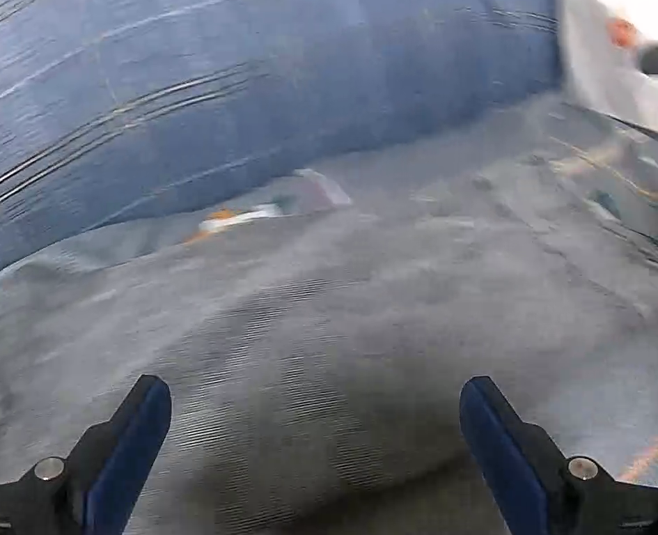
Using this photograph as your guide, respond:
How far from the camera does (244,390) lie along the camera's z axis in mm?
193

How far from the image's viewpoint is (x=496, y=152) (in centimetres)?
35.0

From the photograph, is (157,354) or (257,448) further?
(157,354)

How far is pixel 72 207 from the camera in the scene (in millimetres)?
321

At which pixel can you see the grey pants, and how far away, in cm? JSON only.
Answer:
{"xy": [315, 347], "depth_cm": 20.9}

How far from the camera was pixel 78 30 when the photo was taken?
274 millimetres

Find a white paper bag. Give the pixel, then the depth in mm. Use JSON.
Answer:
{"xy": [629, 19], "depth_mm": 324}

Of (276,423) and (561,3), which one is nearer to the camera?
(276,423)

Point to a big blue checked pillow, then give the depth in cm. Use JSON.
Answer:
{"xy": [148, 19], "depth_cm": 29.4}

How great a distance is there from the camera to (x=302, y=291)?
0.238m

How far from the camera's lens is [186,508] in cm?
14.9

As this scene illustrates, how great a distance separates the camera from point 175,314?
0.235 meters

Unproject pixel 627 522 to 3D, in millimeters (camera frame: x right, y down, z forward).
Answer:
(56, 47, 54)

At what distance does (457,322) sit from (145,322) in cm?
17.4

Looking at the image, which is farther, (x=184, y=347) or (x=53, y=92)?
(x=53, y=92)

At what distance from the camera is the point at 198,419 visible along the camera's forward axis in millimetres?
179

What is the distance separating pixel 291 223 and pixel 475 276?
4.98 inches

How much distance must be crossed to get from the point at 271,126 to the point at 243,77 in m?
0.051

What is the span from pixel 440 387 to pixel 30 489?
167 millimetres

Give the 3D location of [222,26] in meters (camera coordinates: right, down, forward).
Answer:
(-0.090, -0.207, 0.318)
